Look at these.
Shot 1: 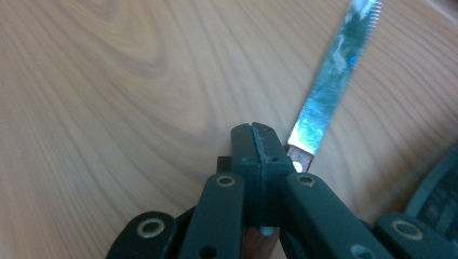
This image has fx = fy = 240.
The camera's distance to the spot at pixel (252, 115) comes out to 12 centimetres.
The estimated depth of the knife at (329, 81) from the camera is 12 centimetres.
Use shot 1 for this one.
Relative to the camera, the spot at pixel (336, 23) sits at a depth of 12 centimetres.
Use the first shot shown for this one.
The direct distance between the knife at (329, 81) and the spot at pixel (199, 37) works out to 7 centimetres.
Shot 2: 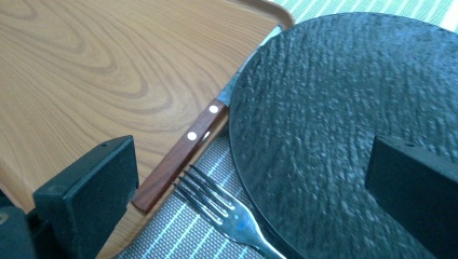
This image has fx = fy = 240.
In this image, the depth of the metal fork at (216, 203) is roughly 17 centimetres.
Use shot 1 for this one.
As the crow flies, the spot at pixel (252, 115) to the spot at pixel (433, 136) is 9 centimetres.
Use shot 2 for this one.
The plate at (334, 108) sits 18 centimetres from the camera.
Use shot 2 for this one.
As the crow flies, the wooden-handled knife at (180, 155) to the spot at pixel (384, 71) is 17 centimetres.
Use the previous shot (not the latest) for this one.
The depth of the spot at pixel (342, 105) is 12 centimetres.
